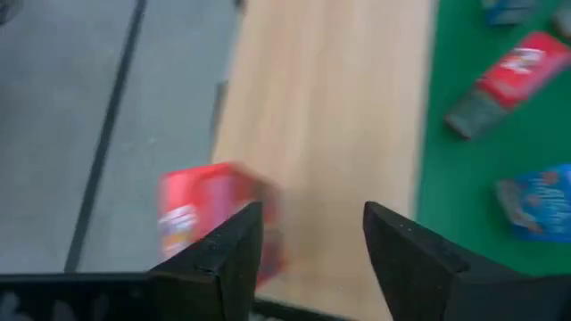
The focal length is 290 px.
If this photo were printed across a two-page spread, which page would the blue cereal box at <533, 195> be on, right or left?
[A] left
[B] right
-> B
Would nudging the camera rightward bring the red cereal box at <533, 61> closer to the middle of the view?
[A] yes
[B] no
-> A
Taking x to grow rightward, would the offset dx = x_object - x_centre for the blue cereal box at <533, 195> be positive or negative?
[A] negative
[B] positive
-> B
